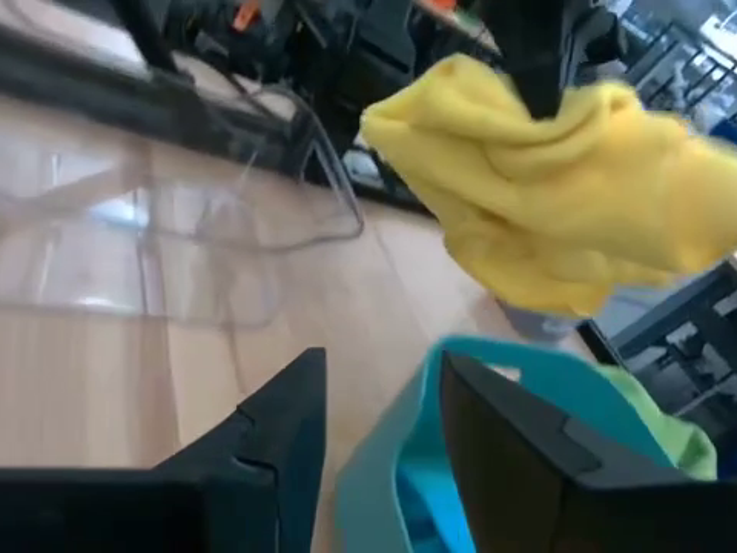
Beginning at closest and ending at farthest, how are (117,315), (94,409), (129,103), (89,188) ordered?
(94,409) → (117,315) → (89,188) → (129,103)

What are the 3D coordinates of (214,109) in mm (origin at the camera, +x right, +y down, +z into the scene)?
(-139, -150, 440)

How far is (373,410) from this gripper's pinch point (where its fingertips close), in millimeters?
263

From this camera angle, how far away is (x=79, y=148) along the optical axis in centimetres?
36.8

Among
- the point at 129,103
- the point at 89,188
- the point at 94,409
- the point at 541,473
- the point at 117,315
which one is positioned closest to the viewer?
the point at 541,473

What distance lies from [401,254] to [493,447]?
0.46 metres

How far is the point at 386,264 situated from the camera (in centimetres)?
50.4

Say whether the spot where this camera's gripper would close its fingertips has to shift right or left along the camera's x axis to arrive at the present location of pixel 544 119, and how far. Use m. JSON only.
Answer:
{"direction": "right", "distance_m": 0.086}

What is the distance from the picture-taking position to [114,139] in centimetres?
39.7

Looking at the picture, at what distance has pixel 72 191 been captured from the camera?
0.34 metres

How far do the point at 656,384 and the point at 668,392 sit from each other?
0.08 metres

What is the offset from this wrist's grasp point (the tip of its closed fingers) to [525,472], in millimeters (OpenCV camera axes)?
(17, 7, -42)

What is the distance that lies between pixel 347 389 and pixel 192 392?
0.379 ft

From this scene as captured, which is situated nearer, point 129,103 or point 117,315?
point 117,315

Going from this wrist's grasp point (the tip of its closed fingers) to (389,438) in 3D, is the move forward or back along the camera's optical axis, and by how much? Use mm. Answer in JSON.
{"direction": "forward", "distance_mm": 135}

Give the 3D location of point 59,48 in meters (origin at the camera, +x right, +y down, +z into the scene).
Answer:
(-0.246, -0.182, 0.380)

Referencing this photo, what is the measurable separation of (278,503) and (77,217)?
334 mm

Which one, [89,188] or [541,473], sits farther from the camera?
[89,188]

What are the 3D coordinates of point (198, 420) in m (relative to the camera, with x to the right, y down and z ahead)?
(-0.097, 0.082, 0.279)

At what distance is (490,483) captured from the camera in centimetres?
7.9

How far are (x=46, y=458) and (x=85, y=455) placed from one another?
1.7 cm

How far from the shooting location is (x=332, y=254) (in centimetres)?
46.4

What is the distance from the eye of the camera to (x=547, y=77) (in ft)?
0.88

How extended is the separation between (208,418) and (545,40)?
280mm

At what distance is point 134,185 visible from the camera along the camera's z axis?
0.38 meters

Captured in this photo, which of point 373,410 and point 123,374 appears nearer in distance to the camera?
point 123,374

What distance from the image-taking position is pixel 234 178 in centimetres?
45.3
